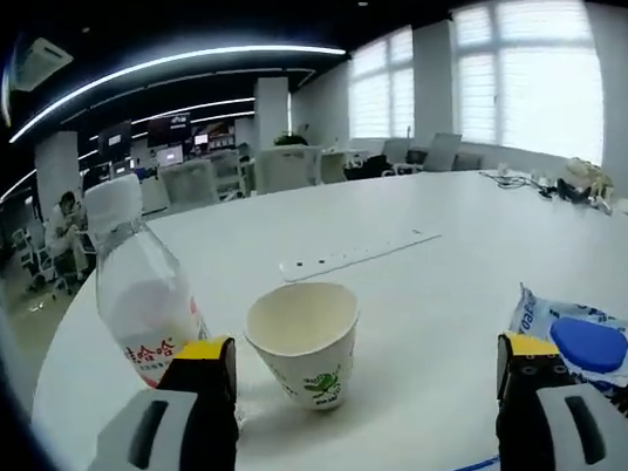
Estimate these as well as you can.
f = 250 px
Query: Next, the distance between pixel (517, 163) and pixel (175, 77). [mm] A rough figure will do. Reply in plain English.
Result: Approximately 5718 mm.
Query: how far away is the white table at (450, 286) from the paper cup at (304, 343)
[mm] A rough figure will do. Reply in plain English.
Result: Somewhere around 206 mm.
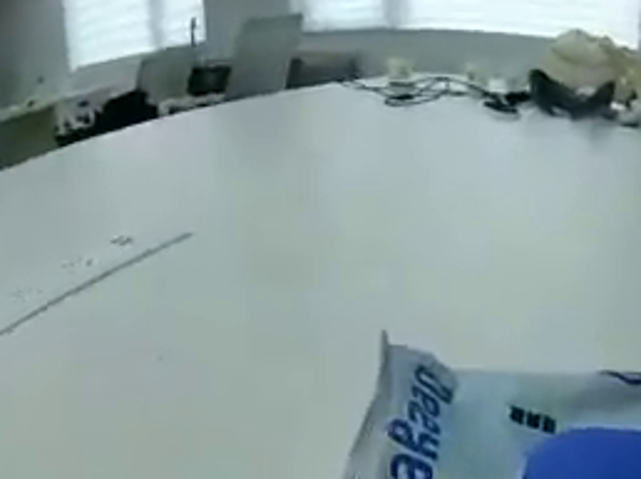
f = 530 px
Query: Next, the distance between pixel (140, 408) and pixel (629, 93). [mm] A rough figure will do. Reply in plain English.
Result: Approximately 1430 mm.
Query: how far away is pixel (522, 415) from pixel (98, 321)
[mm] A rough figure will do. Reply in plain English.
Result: Somewhere around 211 mm.
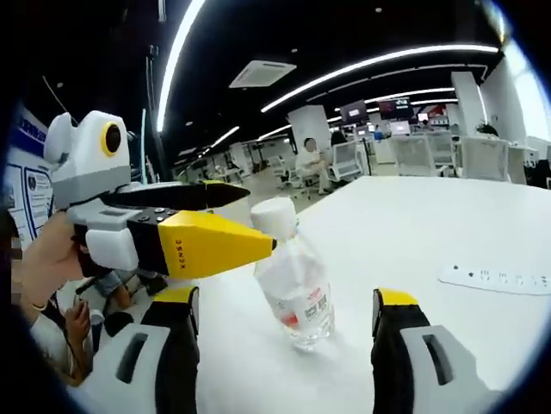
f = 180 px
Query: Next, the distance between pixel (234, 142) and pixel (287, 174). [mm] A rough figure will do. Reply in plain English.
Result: Approximately 2151 mm.
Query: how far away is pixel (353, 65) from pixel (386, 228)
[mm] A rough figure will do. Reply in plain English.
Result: Somewhere around 4100 mm.
